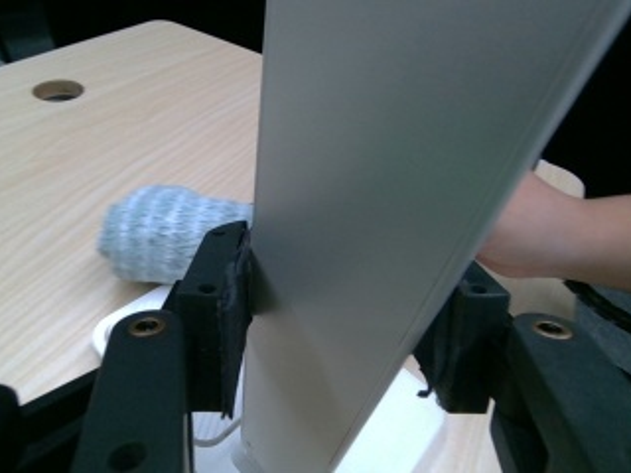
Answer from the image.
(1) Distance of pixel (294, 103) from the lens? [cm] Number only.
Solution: 7.2
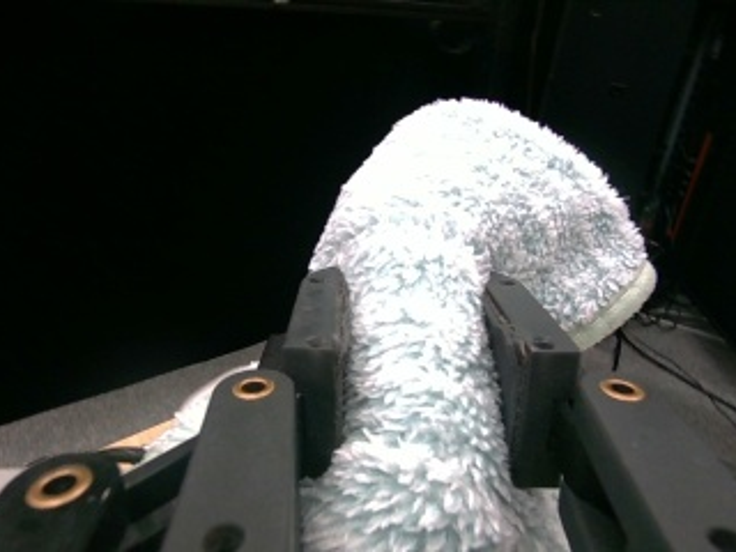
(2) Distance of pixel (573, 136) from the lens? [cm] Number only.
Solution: 159.6
